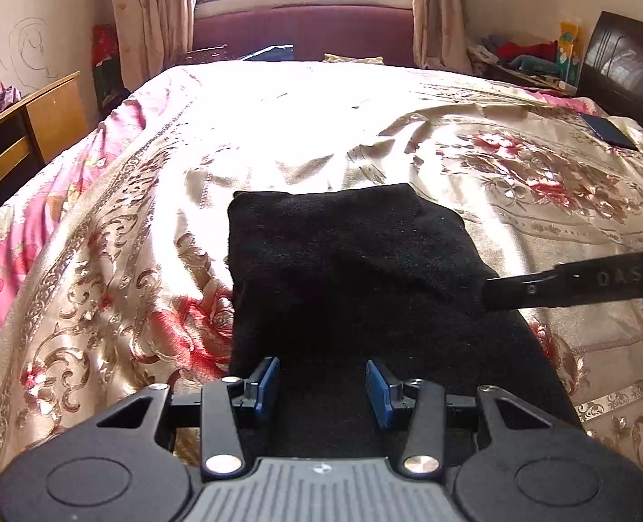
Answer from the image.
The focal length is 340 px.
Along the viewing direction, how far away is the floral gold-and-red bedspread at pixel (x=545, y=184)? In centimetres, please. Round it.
42 cm

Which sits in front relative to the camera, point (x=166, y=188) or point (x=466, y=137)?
Point (x=166, y=188)

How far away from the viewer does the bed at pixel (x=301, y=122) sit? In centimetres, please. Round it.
52 cm

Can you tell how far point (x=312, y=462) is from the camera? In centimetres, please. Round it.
6 cm

